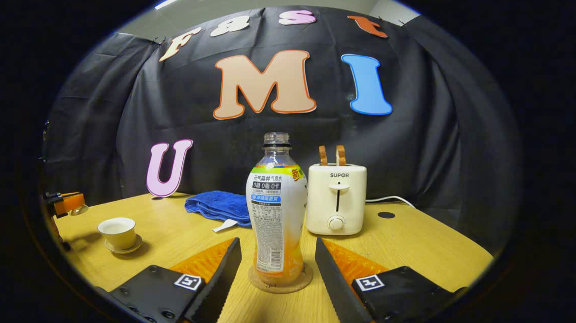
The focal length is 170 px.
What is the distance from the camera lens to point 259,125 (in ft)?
1.022

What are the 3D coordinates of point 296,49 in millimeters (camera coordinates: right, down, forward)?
(22, -289, 285)

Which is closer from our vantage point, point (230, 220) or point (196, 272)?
point (196, 272)

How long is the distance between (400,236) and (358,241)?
57 millimetres

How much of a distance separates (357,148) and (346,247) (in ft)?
0.658

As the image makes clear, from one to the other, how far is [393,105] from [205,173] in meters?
0.441

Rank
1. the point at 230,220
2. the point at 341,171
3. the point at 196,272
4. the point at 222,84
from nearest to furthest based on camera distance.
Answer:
the point at 196,272 < the point at 341,171 < the point at 230,220 < the point at 222,84

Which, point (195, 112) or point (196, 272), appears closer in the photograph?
point (196, 272)

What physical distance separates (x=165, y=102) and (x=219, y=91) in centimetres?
21.6

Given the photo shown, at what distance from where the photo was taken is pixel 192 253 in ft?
0.388

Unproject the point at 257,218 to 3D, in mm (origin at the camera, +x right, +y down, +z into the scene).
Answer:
(-15, 33, 77)

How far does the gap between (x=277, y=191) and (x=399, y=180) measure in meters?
0.282

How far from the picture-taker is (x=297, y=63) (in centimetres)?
28.7

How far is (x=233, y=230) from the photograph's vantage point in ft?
0.591

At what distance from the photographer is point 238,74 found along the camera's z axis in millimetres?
309

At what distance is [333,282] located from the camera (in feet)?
0.227

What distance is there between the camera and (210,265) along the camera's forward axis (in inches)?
2.80

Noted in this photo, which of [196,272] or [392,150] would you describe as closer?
[196,272]

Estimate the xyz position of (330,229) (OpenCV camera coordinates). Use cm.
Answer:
(4.7, 8.2, 15.6)

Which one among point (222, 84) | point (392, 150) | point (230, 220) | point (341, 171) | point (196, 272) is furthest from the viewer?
point (222, 84)

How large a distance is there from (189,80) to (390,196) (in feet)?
1.910

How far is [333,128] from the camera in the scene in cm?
28.6

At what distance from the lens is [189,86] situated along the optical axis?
33.8 centimetres
